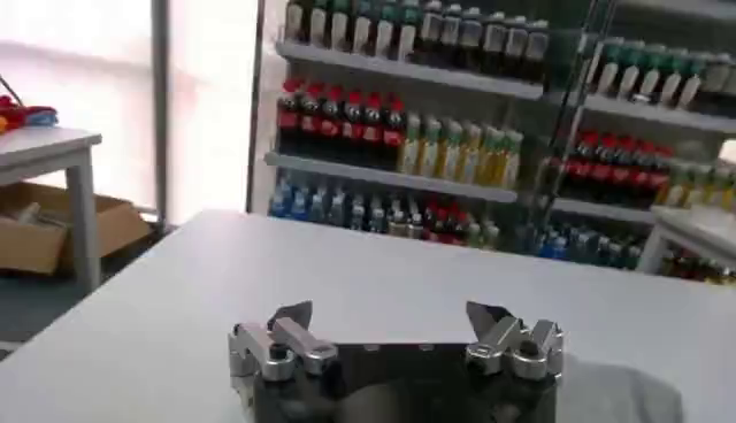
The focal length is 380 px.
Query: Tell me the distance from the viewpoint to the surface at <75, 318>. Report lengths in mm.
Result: 317 mm
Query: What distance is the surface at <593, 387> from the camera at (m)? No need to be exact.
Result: 0.33 m
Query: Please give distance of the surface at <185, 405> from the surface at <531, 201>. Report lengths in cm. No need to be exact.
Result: 122 cm
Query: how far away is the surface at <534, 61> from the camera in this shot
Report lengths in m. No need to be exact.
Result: 1.27 m
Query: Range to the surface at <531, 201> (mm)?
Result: 1260 mm
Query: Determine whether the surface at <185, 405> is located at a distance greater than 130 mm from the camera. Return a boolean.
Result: true
